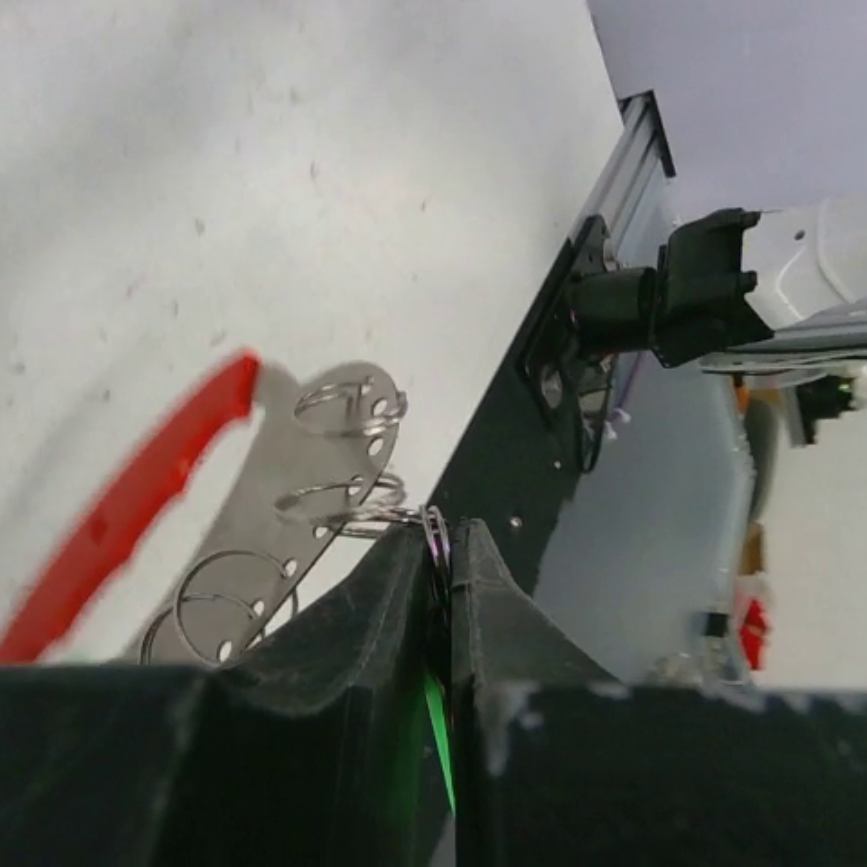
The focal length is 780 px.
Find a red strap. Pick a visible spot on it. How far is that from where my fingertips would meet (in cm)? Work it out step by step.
Where the fingertips would meet: at (443, 532), depth ≈ 14.9 cm
Red strap: at (147, 486), depth ≈ 28.9 cm
Forward = object depth − fingertip depth = 28.9 − 14.9 = 14.0 cm
Right of the fingertips ≈ -11.5 cm
Down from the fingertips ≈ -0.1 cm
Distance = √(forward² + right² + down²) = √(14.0² + (-11.5)² + (-0.1)²) = 18.1 cm
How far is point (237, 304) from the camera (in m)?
0.328
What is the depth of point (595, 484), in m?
0.635
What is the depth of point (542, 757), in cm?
3.1
